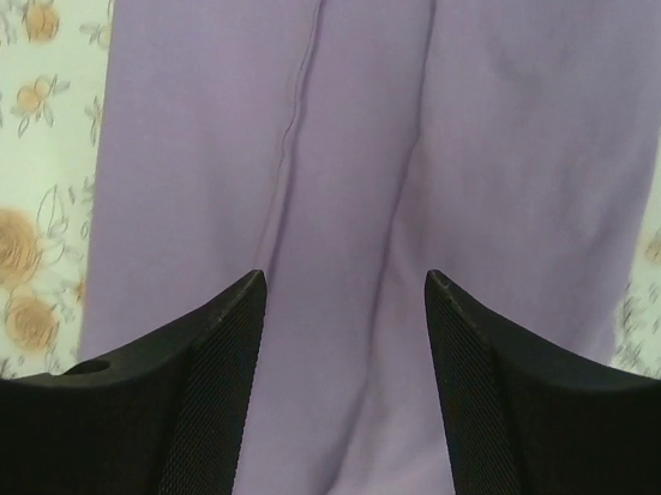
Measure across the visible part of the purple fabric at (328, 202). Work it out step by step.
Actual size ≈ 25.8 cm
Edge pixels: (97, 183), (637, 229)
Apparent size = √((637 - 97)² + (229 - 183)²) = 542 px
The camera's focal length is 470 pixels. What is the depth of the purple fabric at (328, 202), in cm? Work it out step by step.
Distance from the camera = focal length × actual size / apparent size = 470 × 25.8 / 542 = 22.4 cm
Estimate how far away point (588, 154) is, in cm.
21.1
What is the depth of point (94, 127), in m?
0.232
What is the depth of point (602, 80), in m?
0.207
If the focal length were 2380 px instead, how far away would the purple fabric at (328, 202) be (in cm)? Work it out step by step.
Distance from the camera = focal length × actual size / apparent size = 2380 × 25.8 / 542 = 113.3 cm
